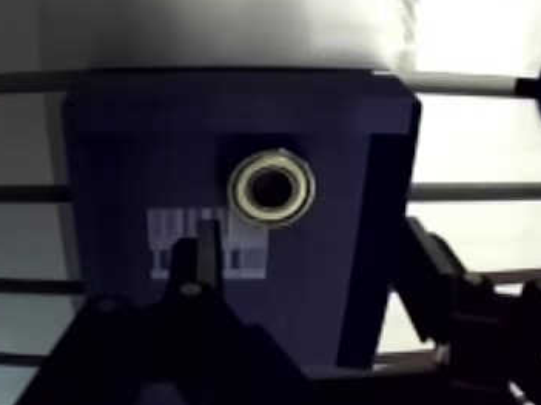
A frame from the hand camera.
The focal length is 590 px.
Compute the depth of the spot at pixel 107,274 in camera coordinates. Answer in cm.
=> 24.4 centimeters.
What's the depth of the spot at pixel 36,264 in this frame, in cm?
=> 25.5 centimeters.
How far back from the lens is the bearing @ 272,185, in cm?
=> 23.5 centimeters.
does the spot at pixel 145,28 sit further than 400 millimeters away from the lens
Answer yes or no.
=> No.
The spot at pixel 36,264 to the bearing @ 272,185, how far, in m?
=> 0.114 meters.
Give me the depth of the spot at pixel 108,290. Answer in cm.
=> 25.4 centimeters.
